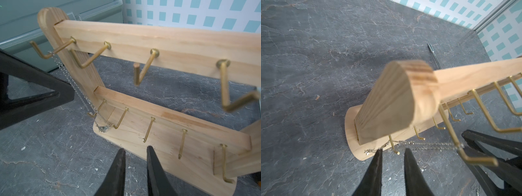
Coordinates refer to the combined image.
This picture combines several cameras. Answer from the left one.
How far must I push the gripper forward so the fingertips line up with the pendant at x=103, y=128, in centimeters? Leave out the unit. 10.6
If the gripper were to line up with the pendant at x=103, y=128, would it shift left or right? left
